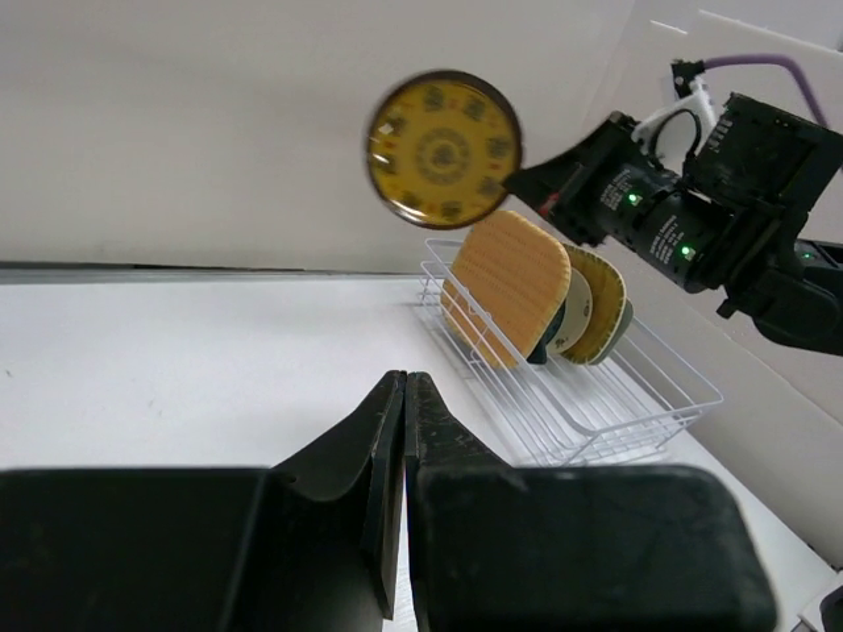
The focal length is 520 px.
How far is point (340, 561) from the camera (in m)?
0.056
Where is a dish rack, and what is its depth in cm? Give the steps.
Position in the image: (613, 411)
Edge pixels: (428, 327), (675, 435)
Span in the image = √((675 − 428)² + (435 − 327)²) = 270 px
Actual span ≈ 42.2 cm
Depth = focal length × actual span ÷ span in the image = 520 × 42.2 ÷ 270 = 81.3 cm
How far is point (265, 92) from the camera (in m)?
0.657
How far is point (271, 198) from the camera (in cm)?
75.2
